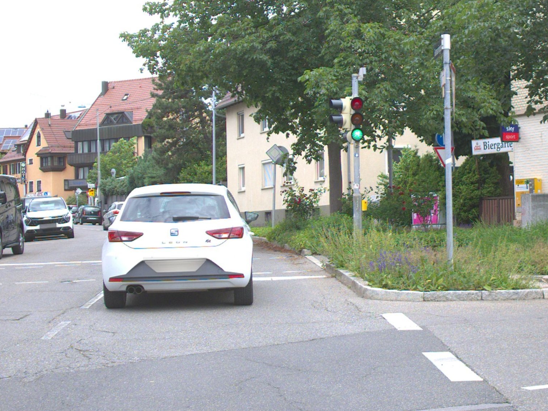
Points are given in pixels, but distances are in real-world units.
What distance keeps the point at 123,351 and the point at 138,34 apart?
2180 cm

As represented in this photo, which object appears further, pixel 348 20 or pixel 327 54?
pixel 327 54

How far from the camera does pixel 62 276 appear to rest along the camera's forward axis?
20.6 metres

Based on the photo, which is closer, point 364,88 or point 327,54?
point 364,88

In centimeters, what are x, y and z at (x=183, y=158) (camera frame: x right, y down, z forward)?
(-548, -285, 7527)

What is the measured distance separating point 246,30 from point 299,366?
1890 centimetres

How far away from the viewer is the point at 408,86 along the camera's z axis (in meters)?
27.3

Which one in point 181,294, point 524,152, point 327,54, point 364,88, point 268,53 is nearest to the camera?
point 181,294

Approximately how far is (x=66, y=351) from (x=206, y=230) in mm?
2914

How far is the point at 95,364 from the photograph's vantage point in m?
10.2

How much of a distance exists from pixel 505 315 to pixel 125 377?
493 centimetres

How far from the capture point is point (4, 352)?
1093 cm

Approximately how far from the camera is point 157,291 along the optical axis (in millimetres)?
13363

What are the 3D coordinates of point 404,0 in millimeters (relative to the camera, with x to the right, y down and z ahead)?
(3511, -5482, 33214)

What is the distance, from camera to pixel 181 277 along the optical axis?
43.8 feet

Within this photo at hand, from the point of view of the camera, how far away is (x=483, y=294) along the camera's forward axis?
1449 centimetres

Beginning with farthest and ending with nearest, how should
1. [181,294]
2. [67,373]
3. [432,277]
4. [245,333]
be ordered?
[432,277]
[181,294]
[245,333]
[67,373]

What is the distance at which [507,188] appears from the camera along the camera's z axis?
41.0 meters

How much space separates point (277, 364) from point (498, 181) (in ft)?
105

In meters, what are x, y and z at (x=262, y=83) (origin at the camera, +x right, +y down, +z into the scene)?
(-0.27, -2.91, 29.73)

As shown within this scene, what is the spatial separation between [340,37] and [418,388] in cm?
1887

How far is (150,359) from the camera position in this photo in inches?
414

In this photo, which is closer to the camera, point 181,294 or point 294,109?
point 181,294
